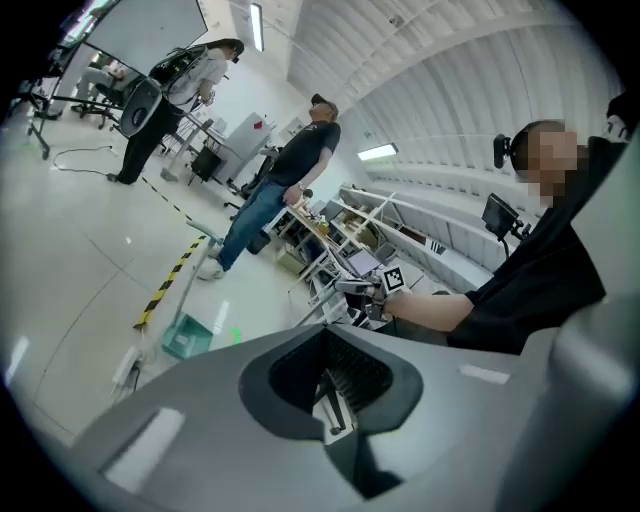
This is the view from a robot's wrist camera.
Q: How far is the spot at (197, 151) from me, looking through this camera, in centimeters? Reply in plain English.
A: The depth of the spot at (197, 151) is 247.3 centimeters.
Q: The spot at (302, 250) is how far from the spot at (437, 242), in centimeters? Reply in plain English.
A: The vector from the spot at (437, 242) to the spot at (302, 250) has a length of 252.5 centimeters.
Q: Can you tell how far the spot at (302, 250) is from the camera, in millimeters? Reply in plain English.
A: The distance between the lens and the spot at (302, 250) is 3267 millimeters.
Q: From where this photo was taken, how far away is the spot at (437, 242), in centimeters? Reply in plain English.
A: The spot at (437, 242) lies at roughly 187.6 centimeters from the camera.
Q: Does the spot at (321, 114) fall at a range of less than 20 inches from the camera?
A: nope
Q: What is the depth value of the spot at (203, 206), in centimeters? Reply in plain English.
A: Measured from the camera, the spot at (203, 206) is 161.3 centimeters away.
